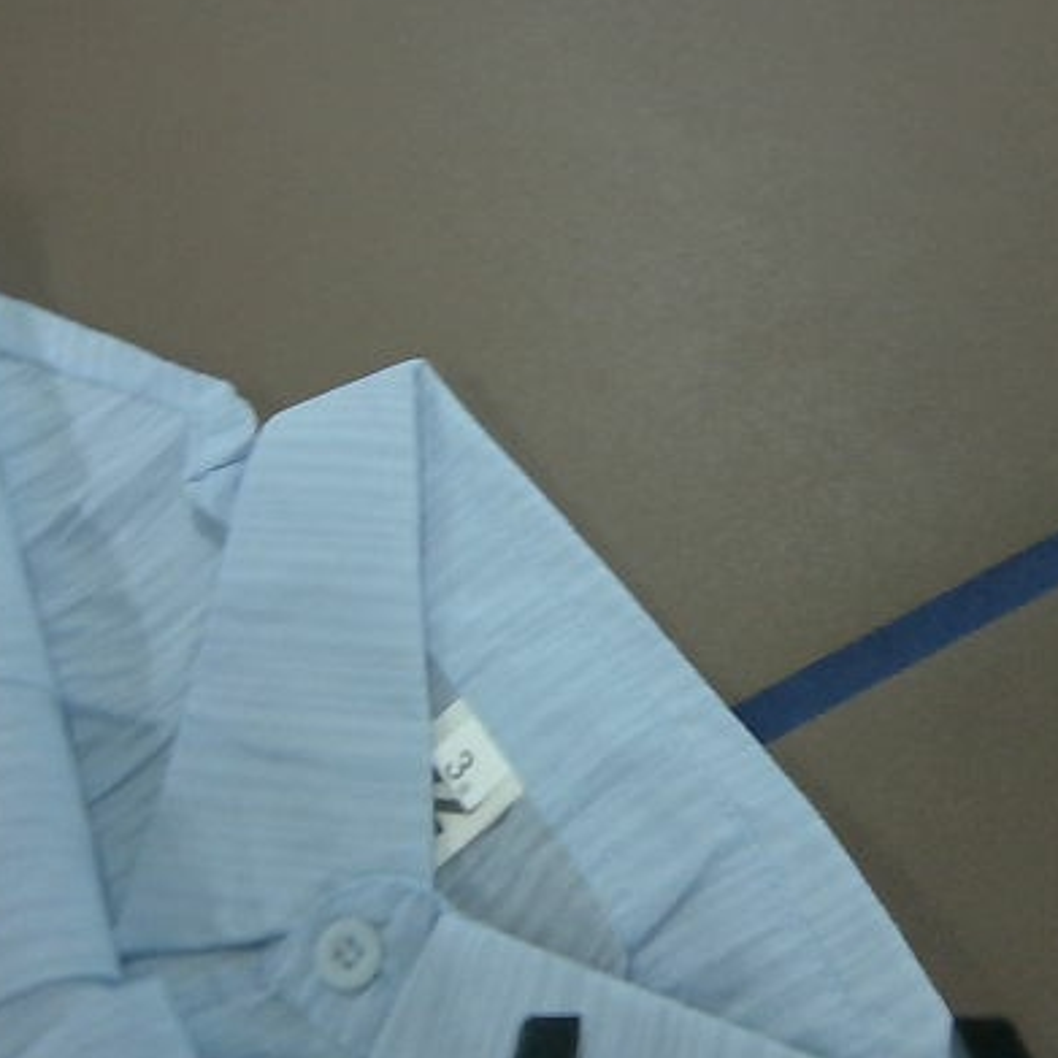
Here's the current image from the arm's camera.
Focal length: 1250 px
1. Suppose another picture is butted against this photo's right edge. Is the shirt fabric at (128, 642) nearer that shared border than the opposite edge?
No
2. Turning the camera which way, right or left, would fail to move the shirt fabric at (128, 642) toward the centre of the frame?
Right
